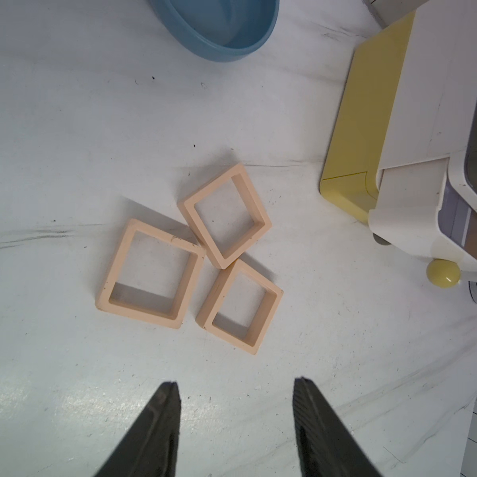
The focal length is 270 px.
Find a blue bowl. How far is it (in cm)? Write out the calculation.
Position in the image: (222, 30)
Edges: (169, 31), (272, 31)
Span in pixels = 272 - 169 = 103 px
Physical span: about 8.4 cm
Depth = focal length * physical span / span in pixels = 270 * 8.4 / 103 = 22.0 cm
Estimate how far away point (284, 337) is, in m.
0.321
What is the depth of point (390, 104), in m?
0.287
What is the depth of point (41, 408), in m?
0.200
